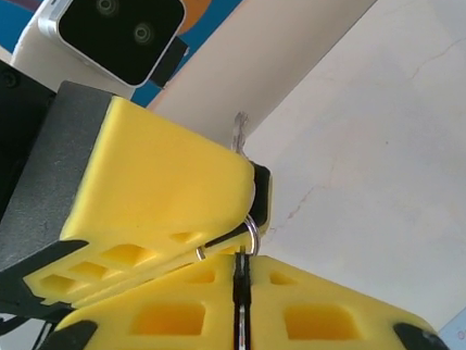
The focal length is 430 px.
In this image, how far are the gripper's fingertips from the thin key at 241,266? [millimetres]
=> Approximately 14 mm
